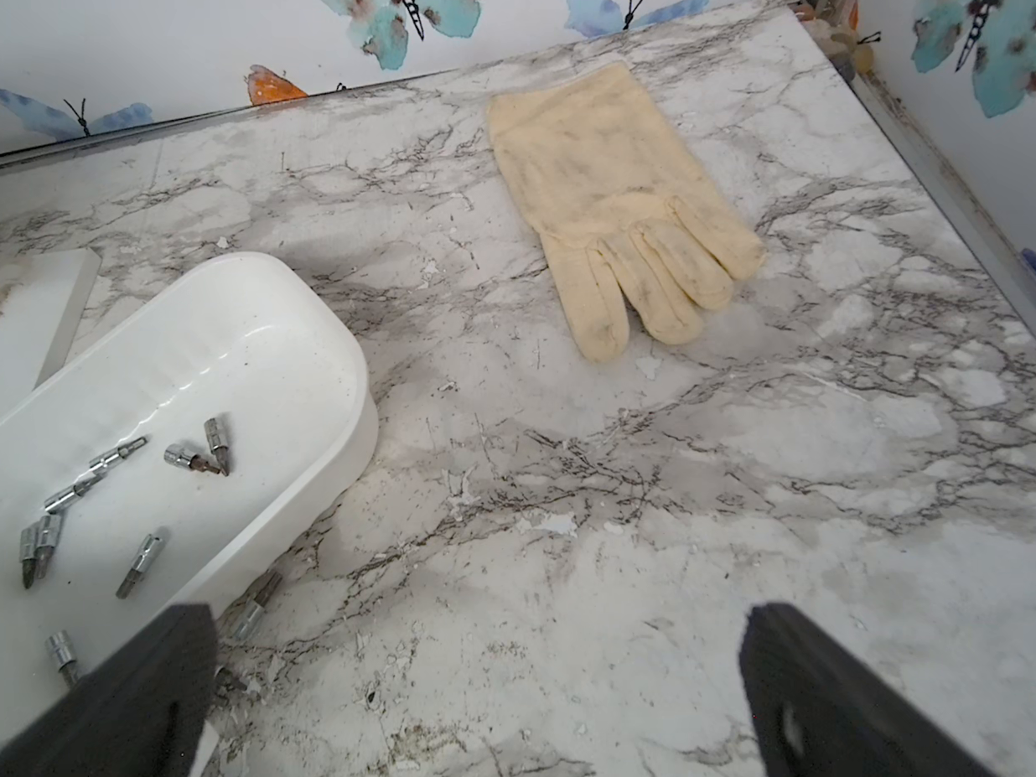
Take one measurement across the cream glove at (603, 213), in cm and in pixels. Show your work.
Actual size ≈ 12.8 cm
Edges: (541, 241), (703, 170)
Size in the image = √((703 - 541)² + (241 - 170)²) = 177 px
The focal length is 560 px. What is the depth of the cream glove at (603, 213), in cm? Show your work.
Depth = focal length × actual size / size in the image = 560 × 12.8 / 177 = 40.5 cm
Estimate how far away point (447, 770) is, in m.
0.26
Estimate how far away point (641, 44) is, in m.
0.50
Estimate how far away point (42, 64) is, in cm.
52.0
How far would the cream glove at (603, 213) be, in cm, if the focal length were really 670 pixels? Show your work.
Depth = focal length × actual size / size in the image = 670 × 12.8 / 177 = 48.5 cm
